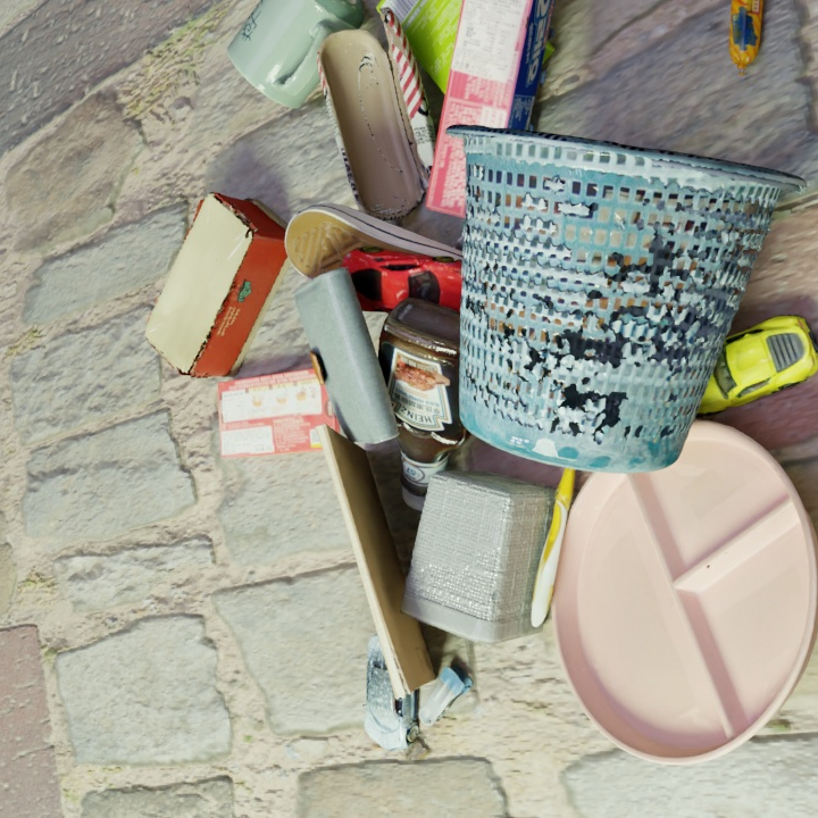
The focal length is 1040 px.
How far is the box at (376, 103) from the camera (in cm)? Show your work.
Opposite edges: (352, 29), (404, 217)
Physical span: about 16.2 cm
Apparent span = sqrt((404 - 352)^2 + (217 - 29)^2) = 195 px
Distance = focal length * physical span / apparent span = 1040 * 16.2 / 195 = 86.4 cm
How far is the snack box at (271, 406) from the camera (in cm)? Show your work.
Opposite edges: (217, 416), (335, 416)
Physical span: about 11.1 cm
Apparent span = 335 - 217 = 118 px
Distance = focal length * physical span / apparent span = 1040 * 11.1 / 118 = 97.8 cm
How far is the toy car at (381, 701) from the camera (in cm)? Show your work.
Opposite edges: (379, 639), (379, 746)
Physical span: about 9.3 cm
Apparent span = 746 - 639 = 107 px
Distance = focal length * physical span / apparent span = 1040 * 9.3 / 107 = 90.4 cm
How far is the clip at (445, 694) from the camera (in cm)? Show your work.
Opposite edges: (419, 724), (469, 676)
Physical span: about 5.8 cm
Apparent span = sqrt((469 - 419)^2 + (724 - 676)^2) = 69 px
Distance = focal length * physical span / apparent span = 1040 * 5.8 / 69 = 87.4 cm
